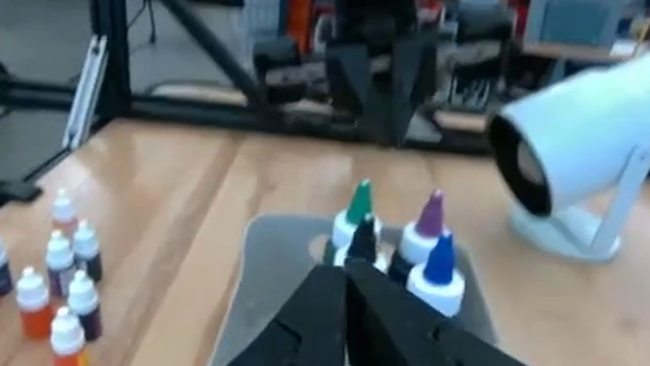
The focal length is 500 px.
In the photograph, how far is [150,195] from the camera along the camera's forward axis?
489 millimetres

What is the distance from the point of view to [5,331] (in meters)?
0.31

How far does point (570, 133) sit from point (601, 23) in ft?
6.24

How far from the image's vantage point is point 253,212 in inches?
18.90

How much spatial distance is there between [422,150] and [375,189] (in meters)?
0.14

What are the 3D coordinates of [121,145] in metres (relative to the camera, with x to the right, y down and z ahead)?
(-0.245, -0.044, 0.587)

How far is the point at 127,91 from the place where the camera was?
65.5 centimetres

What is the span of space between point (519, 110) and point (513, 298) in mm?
159

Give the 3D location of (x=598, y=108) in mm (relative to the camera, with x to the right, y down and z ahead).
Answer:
(221, -60, 420)

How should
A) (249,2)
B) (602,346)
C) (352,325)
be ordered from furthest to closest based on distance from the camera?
(249,2), (602,346), (352,325)

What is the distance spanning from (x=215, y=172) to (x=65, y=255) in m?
0.23

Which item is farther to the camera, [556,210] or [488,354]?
[556,210]

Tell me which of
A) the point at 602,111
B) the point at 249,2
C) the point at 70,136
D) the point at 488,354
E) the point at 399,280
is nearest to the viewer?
the point at 488,354

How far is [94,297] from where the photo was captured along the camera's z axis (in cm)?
30.4

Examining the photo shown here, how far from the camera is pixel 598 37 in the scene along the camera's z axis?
2025 mm

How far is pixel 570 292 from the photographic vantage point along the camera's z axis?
422 millimetres

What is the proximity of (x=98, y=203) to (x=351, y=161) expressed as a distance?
29.3 centimetres

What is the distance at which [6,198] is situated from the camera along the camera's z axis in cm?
44.7

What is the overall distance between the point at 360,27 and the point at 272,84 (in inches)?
3.03

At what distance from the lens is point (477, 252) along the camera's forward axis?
463mm

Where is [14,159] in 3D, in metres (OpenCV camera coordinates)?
(-1.423, -0.106, 2.198)

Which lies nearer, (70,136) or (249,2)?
(70,136)

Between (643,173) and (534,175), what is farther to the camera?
(534,175)
